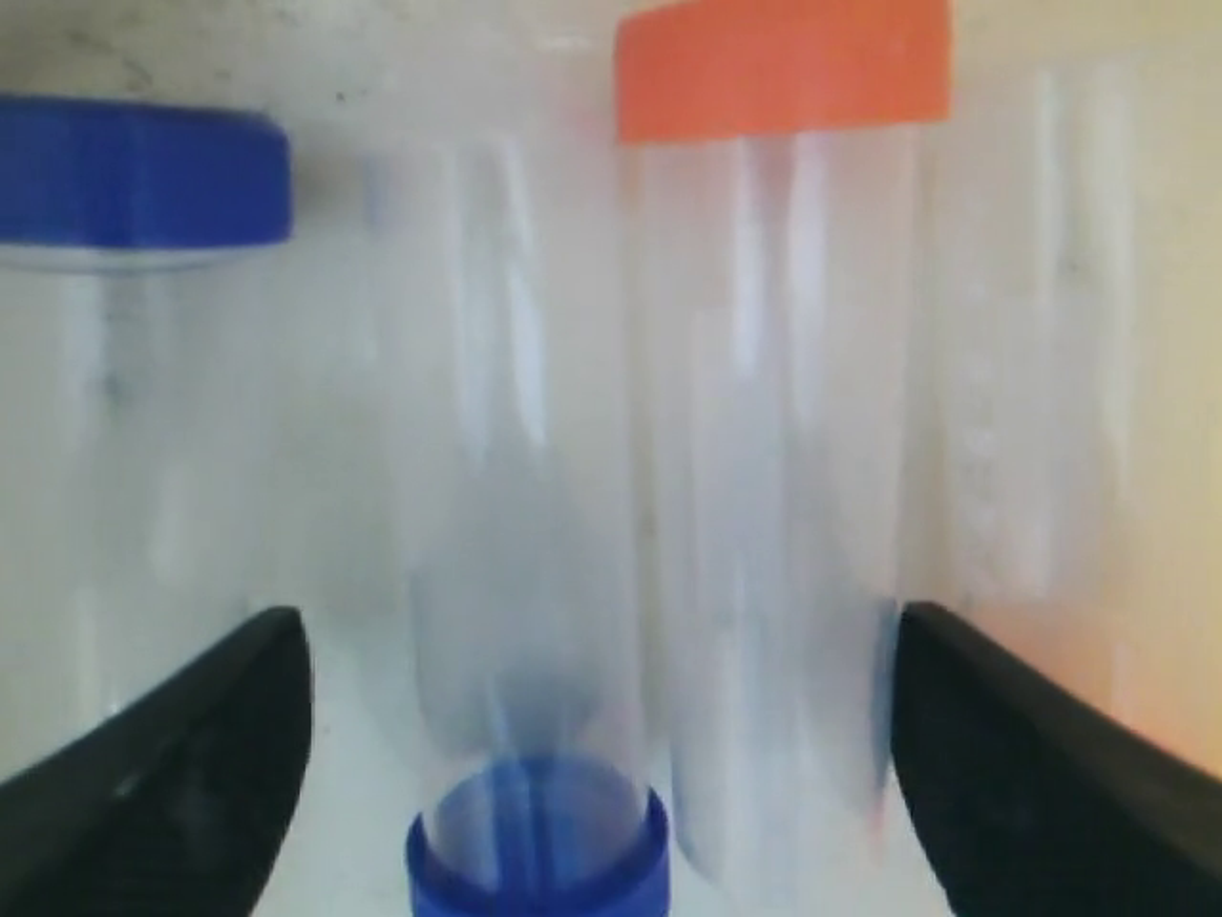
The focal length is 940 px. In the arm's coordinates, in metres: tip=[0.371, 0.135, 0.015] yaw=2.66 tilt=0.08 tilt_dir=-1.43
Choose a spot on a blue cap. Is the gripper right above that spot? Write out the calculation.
Blue cap: at (125, 176)
Where the gripper would land: (605, 650)
Error right in the image ≈ -0.043 m
Error up in the image ≈ 0.061 m
Image right, in the arm's axes = (cos(yaw), sin(yaw)) = (cos(2.66), sin(2.66)) = (-0.886, 0.463)
Image up, in the arm's axes = (-sin(yaw), cos(yaw)) = (-0.463, -0.886)
Move = error right × image right + error up × image up = -0.043 × (-0.886, 0.463) + 0.061 × (-0.463, -0.886) = (0.010, -0.074) m
Target = tip + move = (0.371, 0.135) + (0.010, -0.074) = (0.381, 0.061) m
Length of the move = √(0.010² + (-0.074)²) = 0.075 m
Lined up (within 0.02 m)? 0.075 ≥ 0.02, so no
